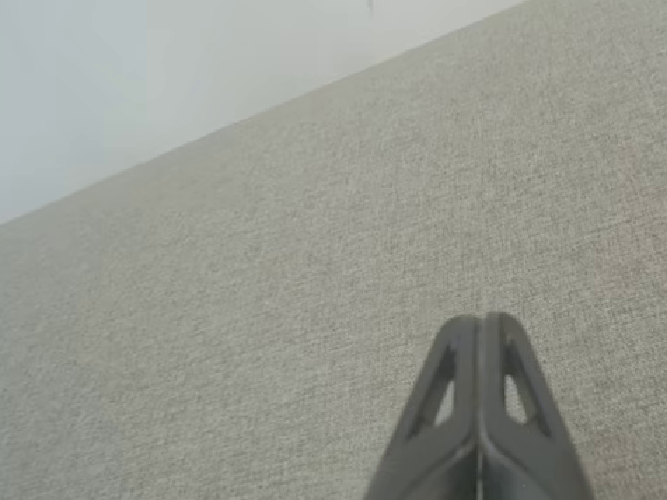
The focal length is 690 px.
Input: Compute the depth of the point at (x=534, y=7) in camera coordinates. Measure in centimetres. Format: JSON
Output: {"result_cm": 39}
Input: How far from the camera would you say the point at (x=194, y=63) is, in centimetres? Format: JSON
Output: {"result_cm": 65}
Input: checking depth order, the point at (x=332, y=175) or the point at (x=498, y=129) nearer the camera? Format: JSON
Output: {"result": "point at (x=498, y=129)"}
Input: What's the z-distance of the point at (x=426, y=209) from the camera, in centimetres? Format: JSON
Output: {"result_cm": 26}
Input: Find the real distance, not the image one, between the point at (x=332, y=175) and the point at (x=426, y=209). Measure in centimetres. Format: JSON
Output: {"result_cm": 7}
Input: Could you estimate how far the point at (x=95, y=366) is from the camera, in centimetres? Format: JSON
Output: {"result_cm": 29}
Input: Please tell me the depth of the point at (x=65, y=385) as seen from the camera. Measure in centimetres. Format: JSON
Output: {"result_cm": 30}
